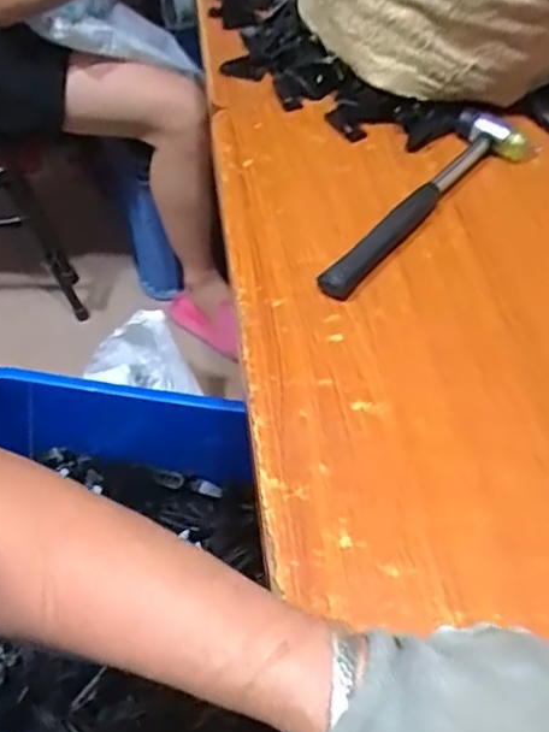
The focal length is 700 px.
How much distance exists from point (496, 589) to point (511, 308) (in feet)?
0.649

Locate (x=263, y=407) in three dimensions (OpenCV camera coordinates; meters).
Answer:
(-0.007, 0.026, 0.437)

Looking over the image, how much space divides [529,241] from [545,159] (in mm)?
108

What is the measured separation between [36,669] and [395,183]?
59.6 centimetres

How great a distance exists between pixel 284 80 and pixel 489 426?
39.7 cm

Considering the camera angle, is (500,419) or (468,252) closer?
(500,419)

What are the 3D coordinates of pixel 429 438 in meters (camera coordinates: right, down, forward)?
(0.091, 0.043, 0.419)

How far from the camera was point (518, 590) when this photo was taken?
14.66 inches

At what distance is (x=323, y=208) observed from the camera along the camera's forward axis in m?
0.559

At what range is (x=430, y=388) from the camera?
1.459 feet

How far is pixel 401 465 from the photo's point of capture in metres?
0.407

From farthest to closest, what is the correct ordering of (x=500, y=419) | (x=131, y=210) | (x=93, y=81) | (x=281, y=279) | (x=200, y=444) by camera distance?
1. (x=131, y=210)
2. (x=93, y=81)
3. (x=200, y=444)
4. (x=281, y=279)
5. (x=500, y=419)

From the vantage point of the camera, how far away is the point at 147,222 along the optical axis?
1210 millimetres

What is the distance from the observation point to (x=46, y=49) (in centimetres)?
89.8

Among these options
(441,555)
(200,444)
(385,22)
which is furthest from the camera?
(200,444)

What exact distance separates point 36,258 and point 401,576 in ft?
3.670

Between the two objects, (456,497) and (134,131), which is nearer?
(456,497)

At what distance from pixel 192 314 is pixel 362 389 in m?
0.897

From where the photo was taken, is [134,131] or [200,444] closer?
[200,444]

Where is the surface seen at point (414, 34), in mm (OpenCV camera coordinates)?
(109, -260, 567)

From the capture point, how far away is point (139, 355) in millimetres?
1061

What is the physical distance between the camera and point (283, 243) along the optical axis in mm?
539

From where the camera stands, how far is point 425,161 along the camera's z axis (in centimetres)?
60.0
